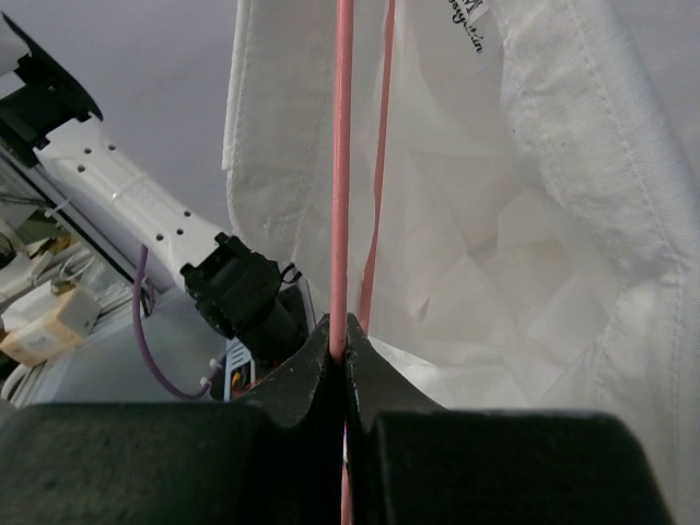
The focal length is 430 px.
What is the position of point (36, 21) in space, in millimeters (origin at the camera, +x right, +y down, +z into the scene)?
(-398, -311, 540)

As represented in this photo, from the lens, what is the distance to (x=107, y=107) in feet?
1.991

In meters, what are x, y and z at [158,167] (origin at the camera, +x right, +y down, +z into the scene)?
(-0.301, -0.154, 0.668)

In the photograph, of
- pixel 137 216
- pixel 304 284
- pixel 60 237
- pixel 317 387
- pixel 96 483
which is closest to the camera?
pixel 96 483

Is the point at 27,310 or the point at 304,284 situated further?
the point at 27,310

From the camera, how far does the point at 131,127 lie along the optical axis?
0.629 m

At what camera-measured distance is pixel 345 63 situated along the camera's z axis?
0.083m

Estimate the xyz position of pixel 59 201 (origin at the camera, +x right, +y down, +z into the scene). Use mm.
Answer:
(-444, -98, 648)

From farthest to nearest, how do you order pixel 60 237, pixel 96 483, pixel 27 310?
pixel 60 237 → pixel 27 310 → pixel 96 483

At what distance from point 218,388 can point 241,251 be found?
0.627ft

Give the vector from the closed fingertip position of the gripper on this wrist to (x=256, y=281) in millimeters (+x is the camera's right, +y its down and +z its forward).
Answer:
(-90, -5, 280)

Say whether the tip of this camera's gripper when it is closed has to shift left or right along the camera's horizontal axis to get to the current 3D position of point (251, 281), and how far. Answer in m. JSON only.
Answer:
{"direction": "left", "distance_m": 0.094}

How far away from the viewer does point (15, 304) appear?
0.801 metres

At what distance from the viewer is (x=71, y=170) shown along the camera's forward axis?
403 millimetres

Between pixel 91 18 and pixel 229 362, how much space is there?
47.9cm

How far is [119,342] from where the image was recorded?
716mm

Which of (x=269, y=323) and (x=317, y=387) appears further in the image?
(x=269, y=323)

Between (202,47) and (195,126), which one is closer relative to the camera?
(202,47)

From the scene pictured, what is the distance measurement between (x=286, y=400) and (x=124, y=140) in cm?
67.8

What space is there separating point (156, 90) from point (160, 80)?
0.049 feet

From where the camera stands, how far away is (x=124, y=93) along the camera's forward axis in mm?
602

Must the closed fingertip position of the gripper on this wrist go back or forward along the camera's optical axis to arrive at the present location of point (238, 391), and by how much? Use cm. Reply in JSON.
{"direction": "forward", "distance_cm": 34.2}

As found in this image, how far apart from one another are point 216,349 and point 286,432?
57.0 cm

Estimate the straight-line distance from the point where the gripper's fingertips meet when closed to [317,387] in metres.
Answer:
0.062

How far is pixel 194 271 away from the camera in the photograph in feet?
1.345

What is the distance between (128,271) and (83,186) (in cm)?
35.7

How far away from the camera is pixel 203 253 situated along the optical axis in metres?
0.418
